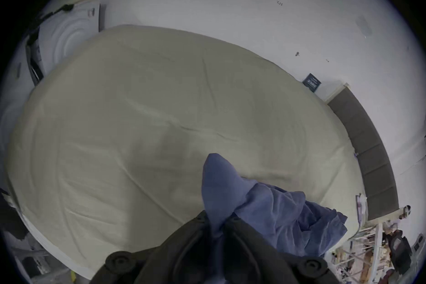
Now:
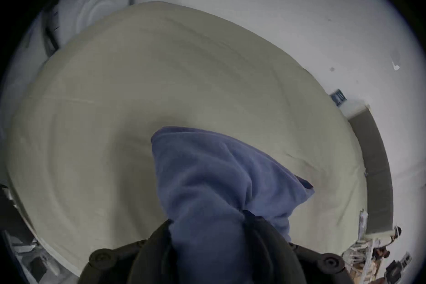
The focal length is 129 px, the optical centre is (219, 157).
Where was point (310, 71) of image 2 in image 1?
[273, 61]
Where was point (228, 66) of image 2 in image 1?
[142, 72]
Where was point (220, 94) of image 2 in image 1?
[124, 95]
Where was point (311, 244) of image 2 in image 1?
hidden
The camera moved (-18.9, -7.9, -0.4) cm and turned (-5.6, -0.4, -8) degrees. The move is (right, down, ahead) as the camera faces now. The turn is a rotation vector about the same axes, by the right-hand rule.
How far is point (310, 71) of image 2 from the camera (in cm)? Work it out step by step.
In image 1: (273, 61)
Lens distortion: too large to triangulate
Depth ≈ 70.6 cm
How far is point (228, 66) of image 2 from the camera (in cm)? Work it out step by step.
In image 1: (142, 72)
Lens distortion: too large to triangulate
Depth ≈ 23.7 cm
